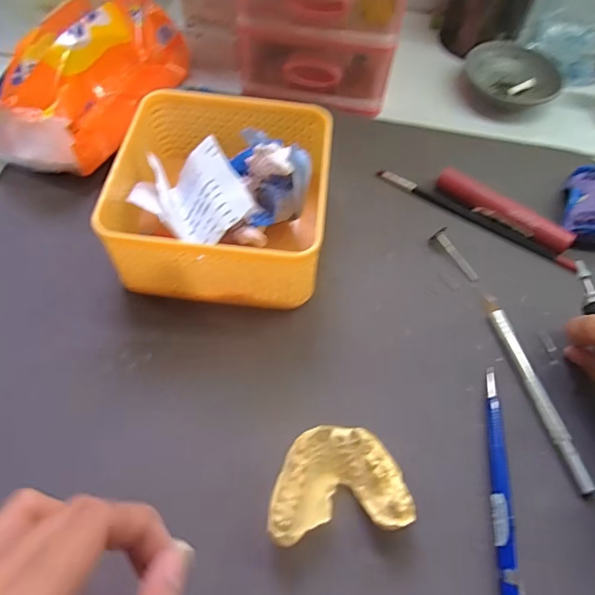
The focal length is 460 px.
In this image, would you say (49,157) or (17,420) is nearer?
(17,420)

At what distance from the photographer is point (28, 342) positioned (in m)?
0.31

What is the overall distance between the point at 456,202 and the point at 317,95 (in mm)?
163

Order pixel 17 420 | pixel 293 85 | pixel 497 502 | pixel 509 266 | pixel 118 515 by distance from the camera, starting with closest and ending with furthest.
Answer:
pixel 118 515
pixel 497 502
pixel 17 420
pixel 509 266
pixel 293 85

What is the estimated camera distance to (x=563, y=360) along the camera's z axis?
0.29 m

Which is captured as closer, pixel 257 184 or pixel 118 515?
pixel 118 515

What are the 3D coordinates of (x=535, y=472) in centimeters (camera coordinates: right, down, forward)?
(13.6, 10.0, 26.1)

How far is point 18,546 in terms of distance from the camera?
0.517 feet

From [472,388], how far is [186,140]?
0.27 meters

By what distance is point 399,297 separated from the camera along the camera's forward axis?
319 mm

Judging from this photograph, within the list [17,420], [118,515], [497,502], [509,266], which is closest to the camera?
[118,515]

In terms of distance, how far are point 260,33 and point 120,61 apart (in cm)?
11.5

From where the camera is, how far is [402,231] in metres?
0.34

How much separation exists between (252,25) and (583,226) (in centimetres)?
30.2

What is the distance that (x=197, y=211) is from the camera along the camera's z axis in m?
0.31

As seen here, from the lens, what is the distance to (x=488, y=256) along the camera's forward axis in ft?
1.10

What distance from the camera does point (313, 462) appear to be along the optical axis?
0.24 metres

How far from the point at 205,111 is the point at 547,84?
1.044ft

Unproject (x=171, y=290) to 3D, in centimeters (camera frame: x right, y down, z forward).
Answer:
(-8.1, -0.5, 29.4)

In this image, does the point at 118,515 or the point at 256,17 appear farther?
the point at 256,17

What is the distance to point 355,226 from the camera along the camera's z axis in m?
0.34

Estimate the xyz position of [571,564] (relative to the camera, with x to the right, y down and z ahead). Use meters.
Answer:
(0.145, 0.141, 0.241)

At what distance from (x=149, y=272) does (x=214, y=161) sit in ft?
0.29
